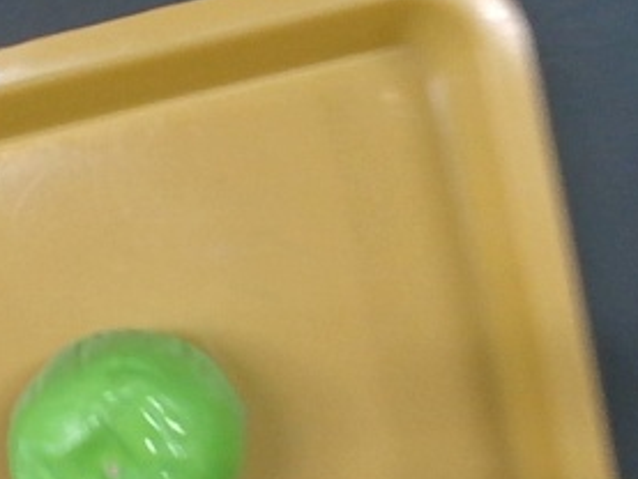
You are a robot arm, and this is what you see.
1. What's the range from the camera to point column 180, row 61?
29.6 cm
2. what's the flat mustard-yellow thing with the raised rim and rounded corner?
a tray
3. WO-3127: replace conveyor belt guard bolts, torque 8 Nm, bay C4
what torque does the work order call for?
8 Nm
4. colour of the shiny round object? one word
Green
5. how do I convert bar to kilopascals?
Multiply the value in bar by 100 to get kilopascals.
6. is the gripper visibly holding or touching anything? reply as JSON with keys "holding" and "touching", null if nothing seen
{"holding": null, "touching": null}
